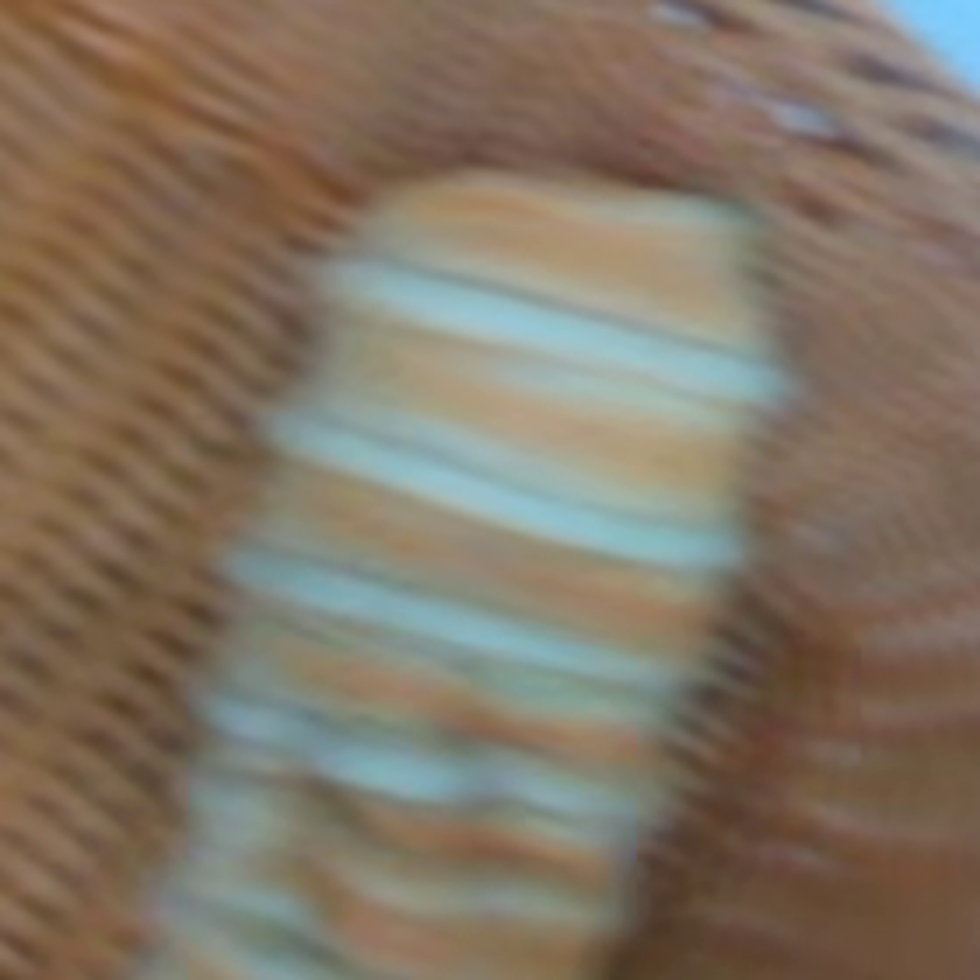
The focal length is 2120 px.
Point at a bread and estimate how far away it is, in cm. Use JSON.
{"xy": [484, 561], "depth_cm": 25.6}
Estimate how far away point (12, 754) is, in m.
0.305
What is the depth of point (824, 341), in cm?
28.3
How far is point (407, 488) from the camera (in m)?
0.255
